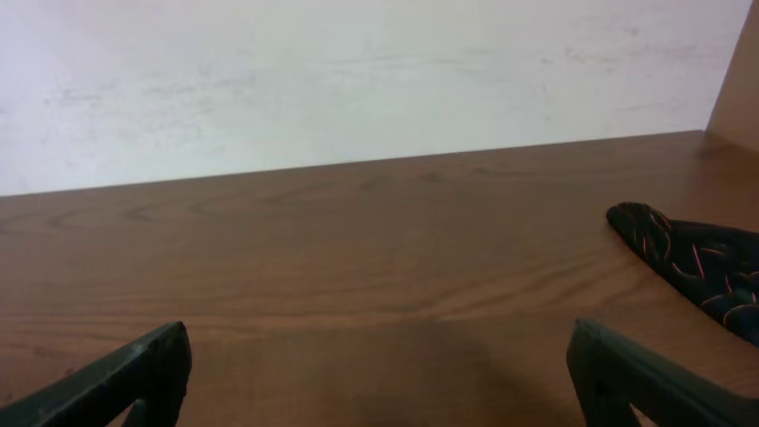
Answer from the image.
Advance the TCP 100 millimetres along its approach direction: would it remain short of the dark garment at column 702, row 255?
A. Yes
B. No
A
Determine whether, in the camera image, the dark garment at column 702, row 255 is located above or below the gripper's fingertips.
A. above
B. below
A
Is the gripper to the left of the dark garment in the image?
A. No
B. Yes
B
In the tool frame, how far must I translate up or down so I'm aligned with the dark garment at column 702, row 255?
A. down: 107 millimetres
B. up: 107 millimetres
A
